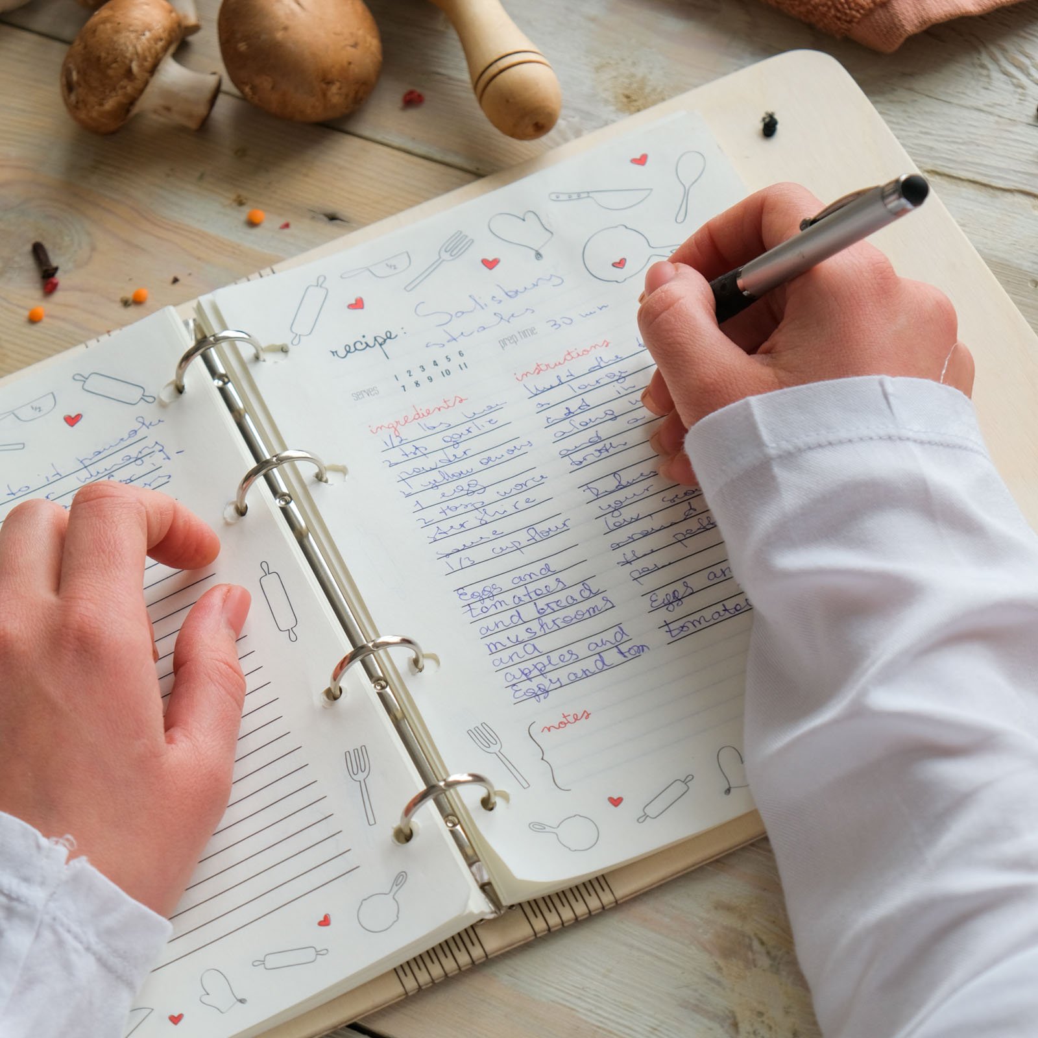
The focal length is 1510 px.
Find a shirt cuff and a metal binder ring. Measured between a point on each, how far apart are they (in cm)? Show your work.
Shirt cuff: pixel (828, 423), depth ~ 39.9 cm
Metal binder ring: pixel (439, 791), depth ~ 41.3 cm
Difference across the image ~ 14.4 cm
Depth difference = 41.3 - 39.9 = 1.4 cm
Distance = sqrt(difference across the image**2 + depth difference**2) = sqrt(14.4**2 + 1.4**2) = 14.5 cm
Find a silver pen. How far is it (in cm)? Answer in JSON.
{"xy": [818, 242], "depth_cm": 40.2}
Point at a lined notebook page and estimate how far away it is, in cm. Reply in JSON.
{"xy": [531, 494], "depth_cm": 45.9}
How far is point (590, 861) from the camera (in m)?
0.415
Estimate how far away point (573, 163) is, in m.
0.507
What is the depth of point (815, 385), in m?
0.402
